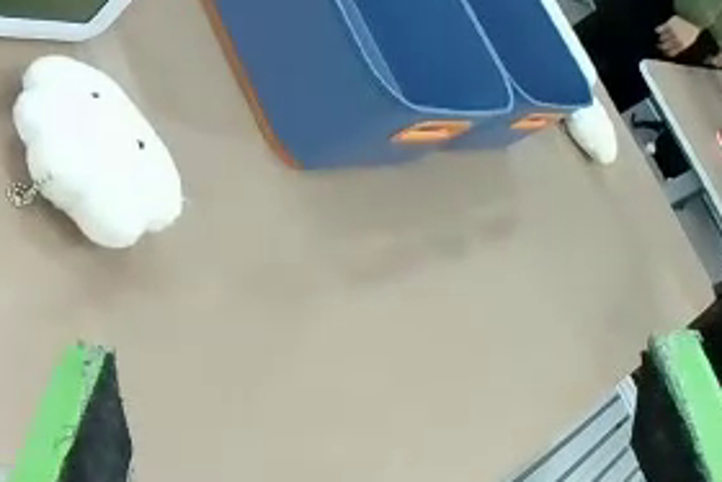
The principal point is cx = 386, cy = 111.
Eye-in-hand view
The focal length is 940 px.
<question>From the gripper camera's point of view, where exactly is the plush toy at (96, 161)? Please answer with x, y, z in mm using the axes x forward, y right, z down.</question>
<answer>[410, -131, 22]</answer>
